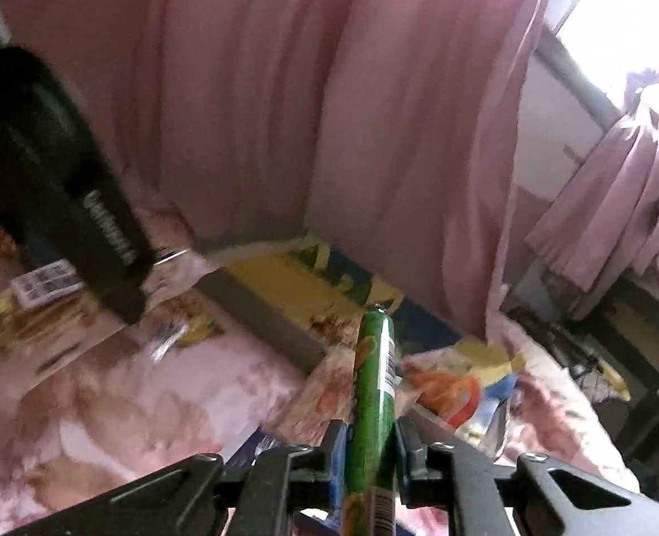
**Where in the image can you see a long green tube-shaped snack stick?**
(373, 384)

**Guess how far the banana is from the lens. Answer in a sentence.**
This photo doesn't show any banana.

